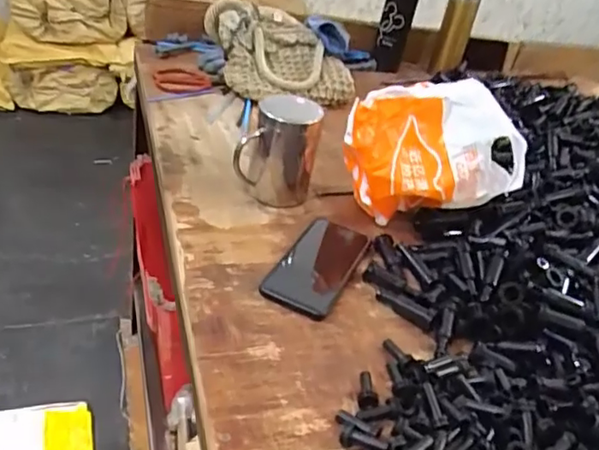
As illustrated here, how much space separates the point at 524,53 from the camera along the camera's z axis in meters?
1.323

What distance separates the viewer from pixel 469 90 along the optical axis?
684mm

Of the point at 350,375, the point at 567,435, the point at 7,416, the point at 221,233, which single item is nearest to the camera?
the point at 567,435

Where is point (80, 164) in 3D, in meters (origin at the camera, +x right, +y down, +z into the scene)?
(-0.717, -0.198, 1.909)

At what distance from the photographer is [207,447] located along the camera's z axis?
44.1cm

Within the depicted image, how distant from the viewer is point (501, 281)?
0.614m

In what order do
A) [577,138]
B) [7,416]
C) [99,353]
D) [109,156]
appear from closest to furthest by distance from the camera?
1. [577,138]
2. [7,416]
3. [99,353]
4. [109,156]

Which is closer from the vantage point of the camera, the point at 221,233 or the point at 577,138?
the point at 221,233

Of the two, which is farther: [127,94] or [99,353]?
[127,94]

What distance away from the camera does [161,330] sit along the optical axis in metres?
1.011

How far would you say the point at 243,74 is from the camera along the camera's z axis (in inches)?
37.73

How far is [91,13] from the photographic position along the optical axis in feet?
6.846

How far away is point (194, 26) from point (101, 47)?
1235 mm

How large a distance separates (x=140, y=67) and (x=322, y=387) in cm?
71.6

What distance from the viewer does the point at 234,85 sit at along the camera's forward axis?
0.958 m

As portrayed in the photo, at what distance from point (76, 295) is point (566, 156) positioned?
4.172 ft

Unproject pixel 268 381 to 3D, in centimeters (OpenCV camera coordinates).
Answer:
(-2.7, 13.5, 50.2)

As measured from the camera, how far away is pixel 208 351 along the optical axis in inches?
20.30

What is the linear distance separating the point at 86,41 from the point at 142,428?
1.497 m

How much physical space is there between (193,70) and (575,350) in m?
0.750

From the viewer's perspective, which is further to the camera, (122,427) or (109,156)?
(109,156)

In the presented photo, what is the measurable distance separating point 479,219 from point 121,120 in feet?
5.920

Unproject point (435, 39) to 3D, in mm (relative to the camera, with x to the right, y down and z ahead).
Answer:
(283, -387, 1212)
